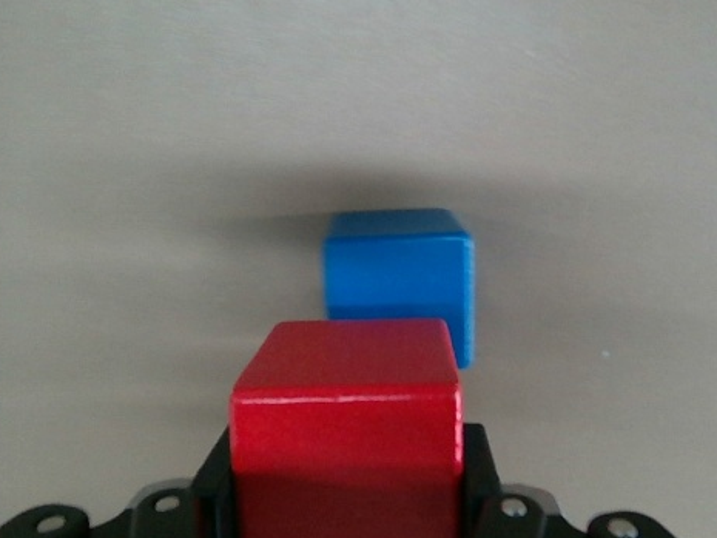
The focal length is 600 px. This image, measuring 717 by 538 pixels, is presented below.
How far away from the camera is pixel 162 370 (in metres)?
0.261

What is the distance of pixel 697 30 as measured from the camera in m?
0.219

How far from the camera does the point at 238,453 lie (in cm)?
12.9

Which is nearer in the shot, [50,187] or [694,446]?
[50,187]

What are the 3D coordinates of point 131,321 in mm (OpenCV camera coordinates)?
(-93, 21, 255)

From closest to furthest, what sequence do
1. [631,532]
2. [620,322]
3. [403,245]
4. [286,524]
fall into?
[631,532] → [286,524] → [403,245] → [620,322]

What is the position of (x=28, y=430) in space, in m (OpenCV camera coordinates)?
(-0.141, 0.069, 0.269)

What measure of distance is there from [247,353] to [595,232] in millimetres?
155

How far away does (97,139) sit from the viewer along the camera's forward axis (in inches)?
9.23

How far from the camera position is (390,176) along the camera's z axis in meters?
0.237

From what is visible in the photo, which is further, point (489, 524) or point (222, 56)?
point (222, 56)

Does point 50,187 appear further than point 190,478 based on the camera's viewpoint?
Yes

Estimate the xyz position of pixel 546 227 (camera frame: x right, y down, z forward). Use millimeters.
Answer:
(78, -17, 241)

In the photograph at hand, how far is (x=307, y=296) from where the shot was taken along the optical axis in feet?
0.823

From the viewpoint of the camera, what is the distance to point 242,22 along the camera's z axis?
22.2 cm

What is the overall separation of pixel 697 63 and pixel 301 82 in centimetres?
15.7

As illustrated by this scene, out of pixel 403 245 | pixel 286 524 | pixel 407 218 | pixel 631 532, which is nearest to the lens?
pixel 631 532

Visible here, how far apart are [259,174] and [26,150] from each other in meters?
0.089

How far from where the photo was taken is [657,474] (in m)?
0.273

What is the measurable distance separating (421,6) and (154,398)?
0.639 feet

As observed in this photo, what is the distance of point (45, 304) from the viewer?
0.253 m

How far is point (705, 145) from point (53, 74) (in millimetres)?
258
